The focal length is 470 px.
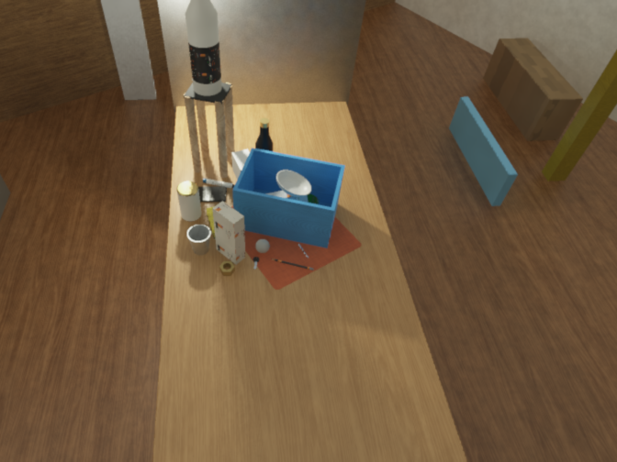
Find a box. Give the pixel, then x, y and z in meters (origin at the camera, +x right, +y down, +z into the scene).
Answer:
[229, 232], at (-0.218, 0.004, 1.295)

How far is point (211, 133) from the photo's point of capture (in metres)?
1.786

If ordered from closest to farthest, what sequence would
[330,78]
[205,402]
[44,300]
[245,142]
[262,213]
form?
[205,402] → [262,213] → [245,142] → [330,78] → [44,300]

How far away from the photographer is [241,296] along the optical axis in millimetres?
1319

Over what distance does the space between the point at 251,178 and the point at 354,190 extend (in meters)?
0.368

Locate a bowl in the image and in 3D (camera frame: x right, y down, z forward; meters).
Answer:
(293, 183), at (-0.048, -0.148, 1.471)

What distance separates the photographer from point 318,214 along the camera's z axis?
1.357 m

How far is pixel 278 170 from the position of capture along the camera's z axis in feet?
4.982

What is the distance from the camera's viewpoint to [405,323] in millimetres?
1312

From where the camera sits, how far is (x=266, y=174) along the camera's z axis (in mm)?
1544

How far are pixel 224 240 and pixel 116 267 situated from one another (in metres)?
1.363

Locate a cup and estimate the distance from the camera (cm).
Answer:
(199, 236), 140.7 cm

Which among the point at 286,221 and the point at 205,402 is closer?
the point at 205,402

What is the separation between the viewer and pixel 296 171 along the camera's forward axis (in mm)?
1510

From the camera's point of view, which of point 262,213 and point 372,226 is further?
point 372,226

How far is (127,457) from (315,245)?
1.219 metres

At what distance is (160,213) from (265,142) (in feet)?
4.674

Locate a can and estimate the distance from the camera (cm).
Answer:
(189, 201), 141.2 cm

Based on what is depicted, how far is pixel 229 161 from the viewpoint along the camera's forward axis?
168.0 centimetres

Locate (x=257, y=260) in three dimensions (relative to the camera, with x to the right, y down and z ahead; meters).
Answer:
(-0.153, 0.089, 1.403)

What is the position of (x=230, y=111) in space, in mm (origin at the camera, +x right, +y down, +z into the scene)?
(-253, -391, 1522)
